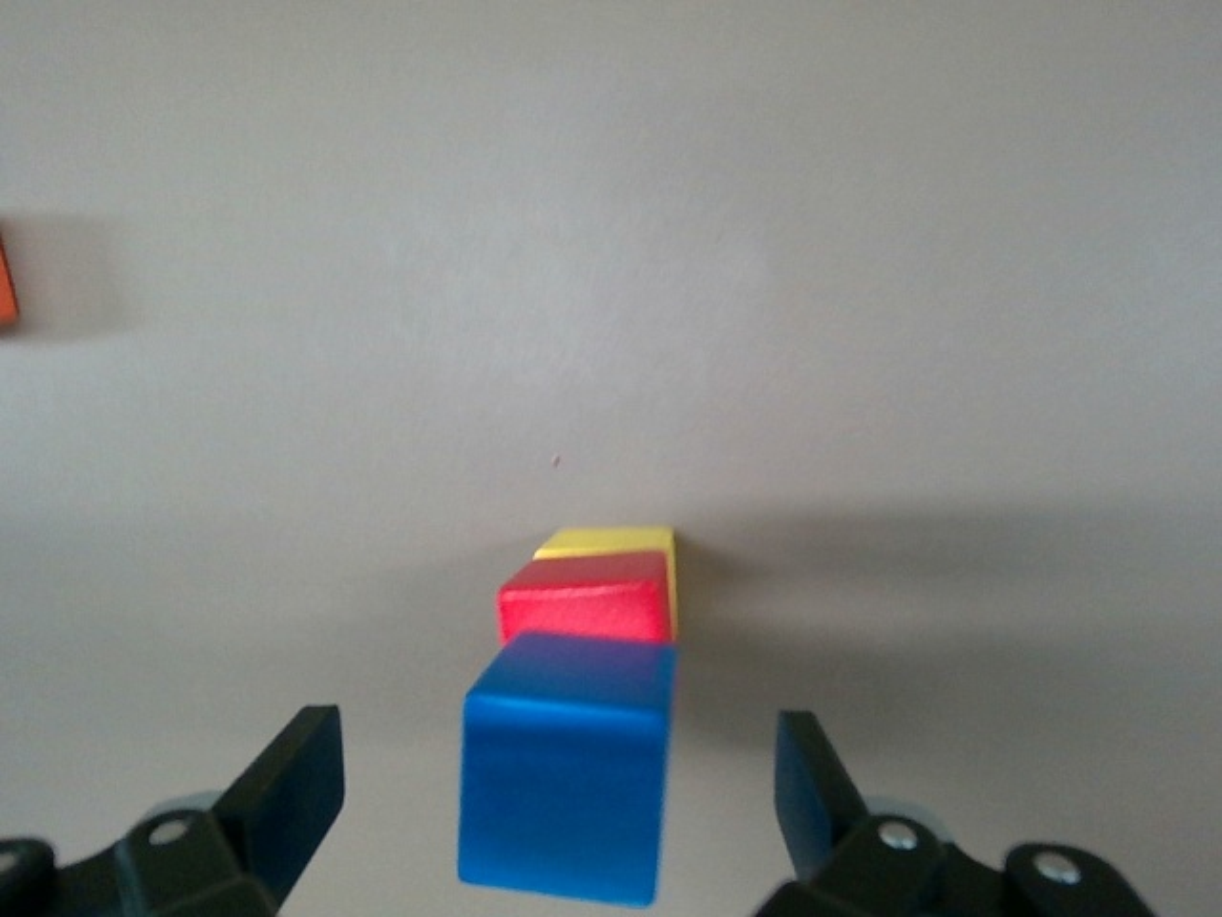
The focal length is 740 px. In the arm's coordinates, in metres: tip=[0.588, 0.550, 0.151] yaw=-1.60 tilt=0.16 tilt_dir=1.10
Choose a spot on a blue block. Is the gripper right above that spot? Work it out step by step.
Blue block: pixel (566, 717)
Where the gripper would land: (567, 730)
Offset right in the picture ≈ 0.001 m
Offset up in the picture ≈ 0.004 m
Picture right, in the arm's axes = (cos(yaw), sin(yaw)) = (cos(-1.60), sin(-1.60)) = (-0.029, -1.000)
Picture up, in the arm's axes = (-sin(yaw), cos(yaw)) = (1.000, -0.029)
Move = offset right · picture right + offset up · picture up = 0.001 · (-0.029, -1.000) + 0.004 · (1.000, -0.029) = (0.004, -0.001) m
Goal = tip + move = (0.588, 0.550) + (0.004, -0.001) = (0.592, 0.549) m
Distance to move = √(0.004² + (-0.001)²) = 0.004 m
Lined up (within 0.02 m)? 0.004 < 0.02, so yes
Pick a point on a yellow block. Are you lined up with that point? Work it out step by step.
Yellow block: pixel (631, 535)
Where the gripper would land: (567, 730)
Offset right in the picture ≈ -0.001 m
Offset up in the picture ≈ 0.023 m
Picture right, in the arm's axes = (cos(yaw), sin(yaw)) = (cos(-1.60), sin(-1.60)) = (-0.029, -1.000)
Picture up, in the arm's axes = (-sin(yaw), cos(yaw)) = (1.000, -0.029)
Move = offset right · picture right + offset up · picture up = -0.001 · (-0.029, -1.000) + 0.023 · (1.000, -0.029) = (0.023, 0.000) m
Goal = tip + move = (0.588, 0.550) + (0.023, 0.000) = (0.611, 0.550) m
Distance to move = √(0.023² + 0.000²) = 0.023 m
Lined up (within 0.02 m)? 0.023 ≥ 0.02, so no
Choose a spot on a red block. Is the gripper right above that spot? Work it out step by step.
Red block: pixel (608, 597)
Where the gripper would land: (567, 730)
Offset right in the picture ≈ 0.002 m
Offset up in the picture ≈ 0.018 m
Picture right, in the arm's axes = (cos(yaw), sin(yaw)) = (cos(-1.60), sin(-1.60)) = (-0.029, -1.000)
Picture up, in the arm's axes = (-sin(yaw), cos(yaw)) = (1.000, -0.029)
Move = offset right · picture right + offset up · picture up = 0.002 · (-0.029, -1.000) + 0.018 · (1.000, -0.029) = (0.018, -0.003) m
Goal = tip + move = (0.588, 0.550) + (0.018, -0.003) = (0.606, 0.547) m
Distance to move = √(0.018² + (-0.003)²) = 0.018 m
Lined up (within 0.02 m)? 0.018 < 0.02, so yes
